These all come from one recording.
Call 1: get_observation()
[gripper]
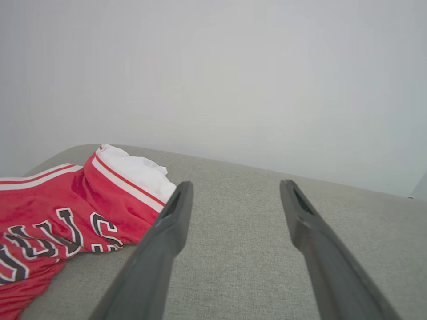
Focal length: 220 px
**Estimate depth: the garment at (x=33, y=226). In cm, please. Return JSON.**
{"result_cm": 22.3}

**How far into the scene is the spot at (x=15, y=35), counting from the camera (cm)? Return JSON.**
{"result_cm": 54.7}

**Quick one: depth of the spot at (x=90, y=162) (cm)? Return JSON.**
{"result_cm": 30.7}

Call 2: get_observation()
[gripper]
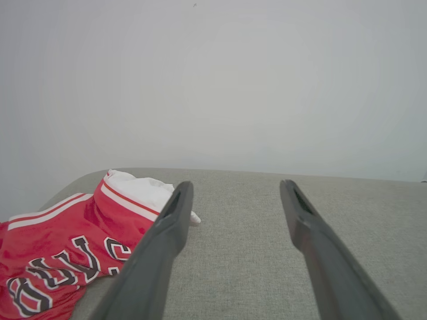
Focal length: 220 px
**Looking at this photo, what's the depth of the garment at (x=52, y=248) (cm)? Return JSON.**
{"result_cm": 24.1}

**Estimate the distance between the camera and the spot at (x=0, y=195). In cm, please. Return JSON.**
{"result_cm": 75.5}

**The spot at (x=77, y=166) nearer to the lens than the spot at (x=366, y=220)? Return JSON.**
{"result": false}

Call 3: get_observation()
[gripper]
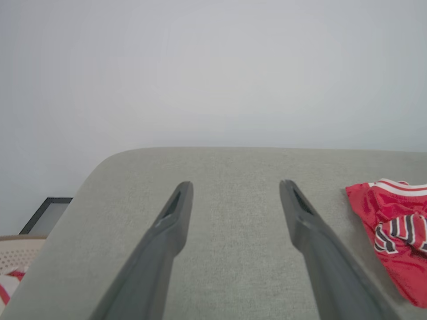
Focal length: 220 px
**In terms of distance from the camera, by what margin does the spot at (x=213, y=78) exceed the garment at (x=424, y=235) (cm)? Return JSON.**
{"result_cm": 33.1}

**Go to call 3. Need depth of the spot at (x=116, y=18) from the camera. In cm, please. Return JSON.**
{"result_cm": 47.8}

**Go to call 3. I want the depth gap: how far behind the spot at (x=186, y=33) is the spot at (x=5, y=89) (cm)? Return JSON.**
{"result_cm": 11.5}

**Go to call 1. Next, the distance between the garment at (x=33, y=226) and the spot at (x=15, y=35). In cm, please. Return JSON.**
{"result_cm": 58.2}

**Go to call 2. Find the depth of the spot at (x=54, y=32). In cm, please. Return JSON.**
{"result_cm": 52.3}

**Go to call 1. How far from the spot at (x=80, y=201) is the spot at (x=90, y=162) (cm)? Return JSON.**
{"result_cm": 7.3}

